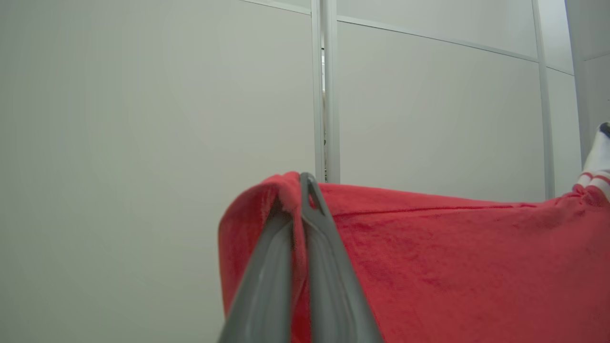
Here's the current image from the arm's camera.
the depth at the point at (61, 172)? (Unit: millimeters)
around 472 millimeters
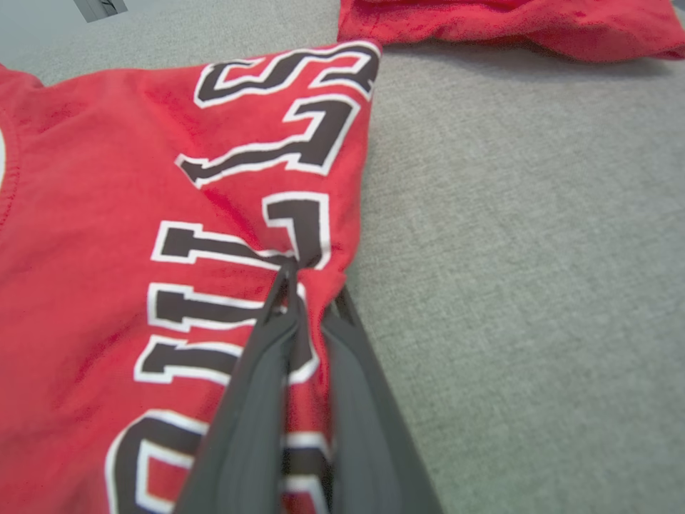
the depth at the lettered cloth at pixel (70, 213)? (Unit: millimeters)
around 111 millimeters
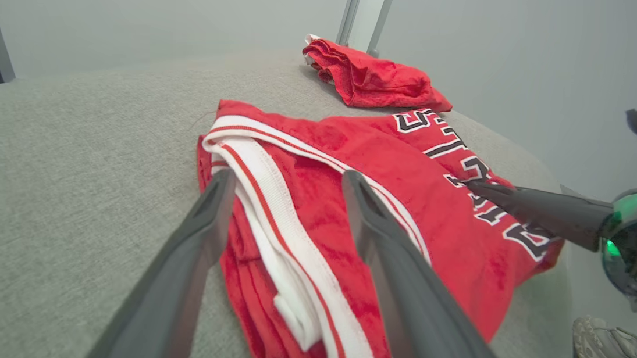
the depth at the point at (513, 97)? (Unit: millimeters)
around 925 millimeters
